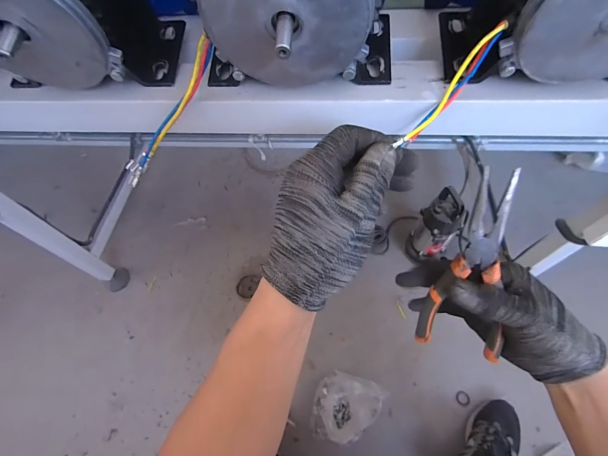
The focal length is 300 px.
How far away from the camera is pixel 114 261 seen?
0.951m

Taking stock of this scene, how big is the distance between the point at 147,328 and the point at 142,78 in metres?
0.838

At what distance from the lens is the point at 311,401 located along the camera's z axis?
773mm

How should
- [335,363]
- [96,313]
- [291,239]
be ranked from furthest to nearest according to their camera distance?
1. [96,313]
2. [335,363]
3. [291,239]

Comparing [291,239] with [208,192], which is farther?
[208,192]

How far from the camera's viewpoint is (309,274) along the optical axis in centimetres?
19.3

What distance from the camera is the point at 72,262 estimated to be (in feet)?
2.671

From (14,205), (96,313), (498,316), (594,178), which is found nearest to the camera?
(498,316)

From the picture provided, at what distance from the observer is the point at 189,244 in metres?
1.039

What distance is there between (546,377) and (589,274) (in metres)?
0.853

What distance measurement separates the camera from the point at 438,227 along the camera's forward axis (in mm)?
797

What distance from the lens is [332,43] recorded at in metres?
0.220

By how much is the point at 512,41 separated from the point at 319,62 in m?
0.144

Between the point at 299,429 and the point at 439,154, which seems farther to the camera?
the point at 439,154

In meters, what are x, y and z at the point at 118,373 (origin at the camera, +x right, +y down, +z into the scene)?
(-0.513, 0.402, 0.825)

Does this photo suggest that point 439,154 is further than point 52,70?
Yes

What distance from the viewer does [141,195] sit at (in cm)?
102.8

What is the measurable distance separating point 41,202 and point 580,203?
1.991 m

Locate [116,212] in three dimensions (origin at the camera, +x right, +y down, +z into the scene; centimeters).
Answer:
(-60.4, -5.1, 96.2)

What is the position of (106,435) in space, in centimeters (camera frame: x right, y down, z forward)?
(-51.0, 53.8, 77.0)

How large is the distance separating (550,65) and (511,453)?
806mm

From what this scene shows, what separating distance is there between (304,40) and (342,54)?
0.103ft

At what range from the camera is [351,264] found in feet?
0.641
